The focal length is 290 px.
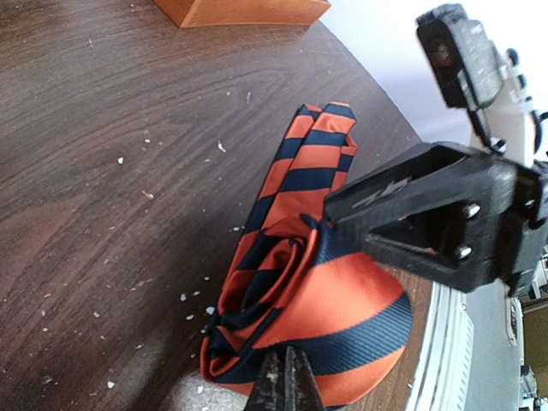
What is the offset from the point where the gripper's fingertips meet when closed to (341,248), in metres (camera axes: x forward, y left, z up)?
(0.004, -0.019, 0.040)

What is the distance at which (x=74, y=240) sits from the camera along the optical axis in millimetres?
106

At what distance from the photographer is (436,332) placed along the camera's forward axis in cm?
25.6

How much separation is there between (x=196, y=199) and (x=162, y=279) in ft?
0.162

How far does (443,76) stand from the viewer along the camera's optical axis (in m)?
0.120

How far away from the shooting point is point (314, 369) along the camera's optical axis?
0.277ft

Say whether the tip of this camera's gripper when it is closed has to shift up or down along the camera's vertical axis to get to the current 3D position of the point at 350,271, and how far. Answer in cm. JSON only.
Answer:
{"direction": "up", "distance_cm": 3.3}

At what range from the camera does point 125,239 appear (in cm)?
12.2

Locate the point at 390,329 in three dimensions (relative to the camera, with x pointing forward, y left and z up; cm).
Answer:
(8.8, -3.7, -3.9)

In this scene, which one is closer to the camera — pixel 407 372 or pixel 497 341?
pixel 407 372

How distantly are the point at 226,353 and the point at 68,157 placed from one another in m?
0.119

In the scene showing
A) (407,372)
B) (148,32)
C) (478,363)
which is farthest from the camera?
(478,363)

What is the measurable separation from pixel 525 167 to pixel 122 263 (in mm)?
195

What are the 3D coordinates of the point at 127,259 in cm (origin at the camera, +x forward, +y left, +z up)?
(11.9, 7.2, -2.1)

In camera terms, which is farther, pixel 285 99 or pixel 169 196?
pixel 285 99

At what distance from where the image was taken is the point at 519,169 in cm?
10.5

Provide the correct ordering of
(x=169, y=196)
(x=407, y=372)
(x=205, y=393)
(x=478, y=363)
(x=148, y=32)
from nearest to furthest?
(x=205, y=393)
(x=169, y=196)
(x=148, y=32)
(x=407, y=372)
(x=478, y=363)

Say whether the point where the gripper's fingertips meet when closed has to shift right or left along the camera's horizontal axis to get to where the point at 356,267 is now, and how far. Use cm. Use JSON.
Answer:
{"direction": "right", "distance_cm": 2.4}

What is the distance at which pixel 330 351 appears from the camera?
85 mm

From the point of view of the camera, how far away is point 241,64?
0.231m

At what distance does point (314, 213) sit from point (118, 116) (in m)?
0.139

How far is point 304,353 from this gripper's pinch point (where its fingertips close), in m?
0.014

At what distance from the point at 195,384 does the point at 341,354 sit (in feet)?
0.244

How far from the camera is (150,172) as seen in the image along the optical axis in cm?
14.3

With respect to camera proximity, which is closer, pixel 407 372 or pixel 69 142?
pixel 69 142

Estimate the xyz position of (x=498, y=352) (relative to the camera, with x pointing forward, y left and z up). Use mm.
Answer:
(367, -381, -244)

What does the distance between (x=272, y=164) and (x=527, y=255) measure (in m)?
0.167
